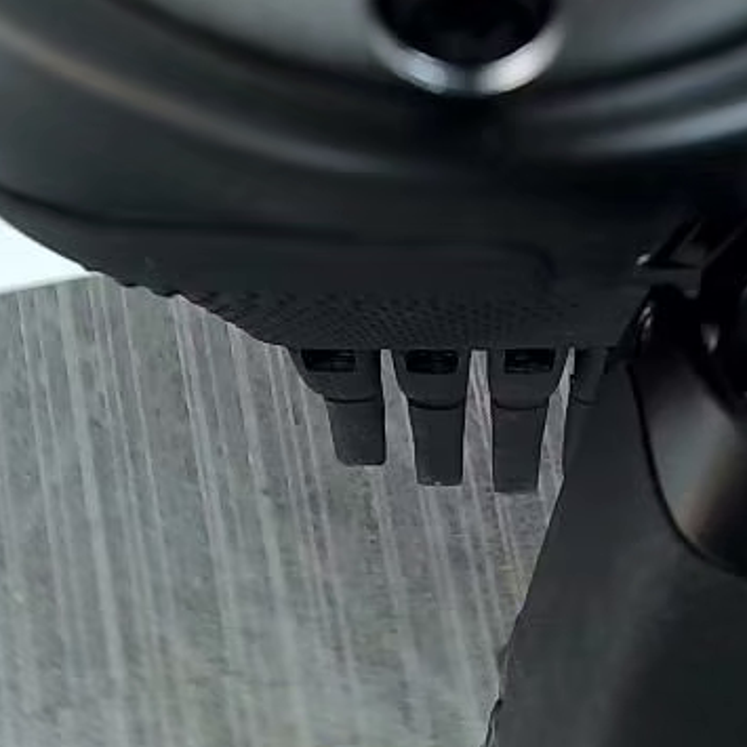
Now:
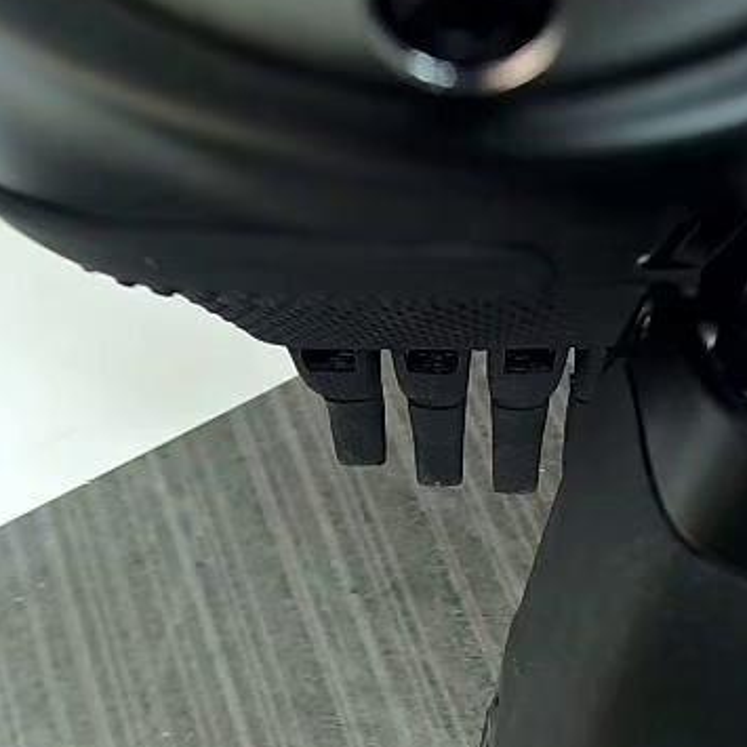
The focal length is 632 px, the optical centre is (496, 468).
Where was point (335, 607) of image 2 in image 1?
[241, 503]
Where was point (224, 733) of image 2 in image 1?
[86, 608]
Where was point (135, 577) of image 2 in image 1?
[14, 419]
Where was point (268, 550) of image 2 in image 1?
[178, 426]
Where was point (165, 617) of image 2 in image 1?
[41, 471]
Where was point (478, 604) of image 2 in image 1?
[394, 534]
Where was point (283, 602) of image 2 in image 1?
[183, 485]
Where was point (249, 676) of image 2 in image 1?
[128, 554]
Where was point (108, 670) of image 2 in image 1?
out of view
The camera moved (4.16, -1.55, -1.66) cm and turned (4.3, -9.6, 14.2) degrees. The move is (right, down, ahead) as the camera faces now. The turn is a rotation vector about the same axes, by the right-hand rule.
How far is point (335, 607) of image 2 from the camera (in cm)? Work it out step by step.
In image 1: (241, 503)
Lens distortion: small
Without the rotation = (241, 503) rotated by (-4.3, 9.6, -14.2) degrees = (376, 594)
Parallax in x = 376 - 335 = 41 px
Pixels from centre = 376 - 496 = -120 px
Depth = (focal length · move right - pixels from centre · move ahead) / parallax = (632 · 4.16 - (-120) · (-1.66)) / 41 = (2629.12 - 199.2) / 41 = 2429.92 / 41 = 59.3 cm
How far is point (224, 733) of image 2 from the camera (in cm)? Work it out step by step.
In image 1: (86, 608)
Lens distortion: small
Without the rotation = (86, 608) rotated by (-4.3, 9.6, -14.2) degrees = (262, 723)
Parallax in x = 262 - 224 = 38 px
Pixels from centre = 262 - 496 = -234 px
Depth = (focal length · move right - pixels from centre · move ahead) / parallax = (632 · 4.16 - (-234) · (-1.66)) / 38 = (2629.12 - 388.44) / 38 = 2240.68 / 38 = 59.0 cm
